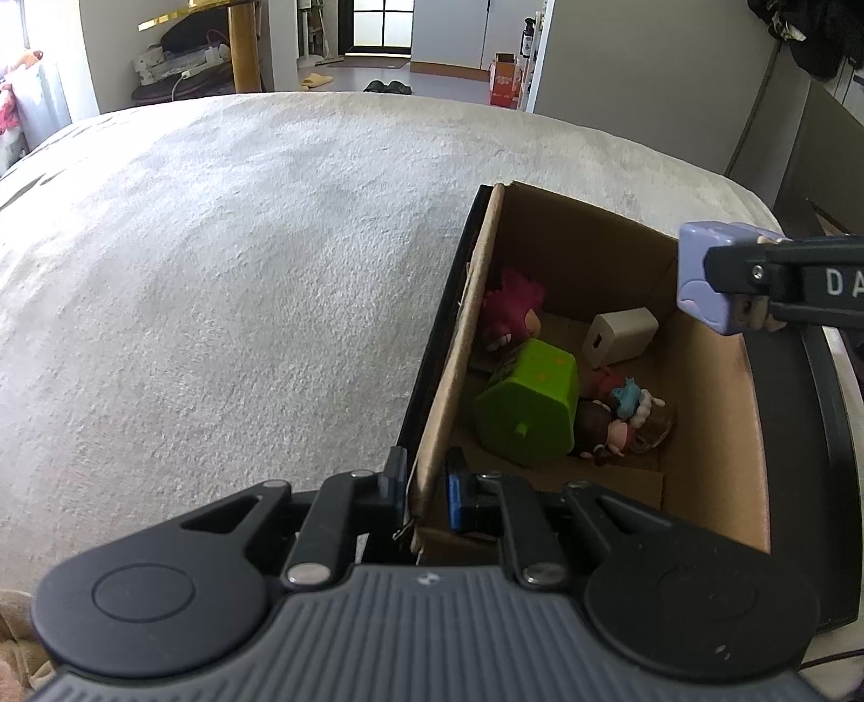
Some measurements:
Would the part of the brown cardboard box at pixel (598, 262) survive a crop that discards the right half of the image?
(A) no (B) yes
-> (A) no
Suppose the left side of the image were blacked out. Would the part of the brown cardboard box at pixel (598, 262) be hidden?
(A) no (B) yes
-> (A) no
